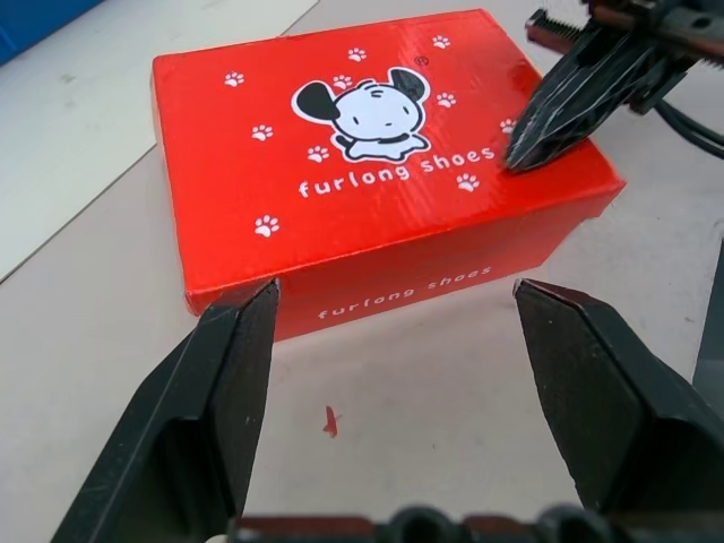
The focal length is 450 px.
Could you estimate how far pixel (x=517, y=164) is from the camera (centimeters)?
20.6

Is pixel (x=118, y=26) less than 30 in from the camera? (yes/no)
yes

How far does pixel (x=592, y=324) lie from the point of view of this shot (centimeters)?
7.3

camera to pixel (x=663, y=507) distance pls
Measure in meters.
0.062

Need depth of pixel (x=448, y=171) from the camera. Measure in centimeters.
21.1

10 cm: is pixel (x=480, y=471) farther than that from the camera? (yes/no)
yes

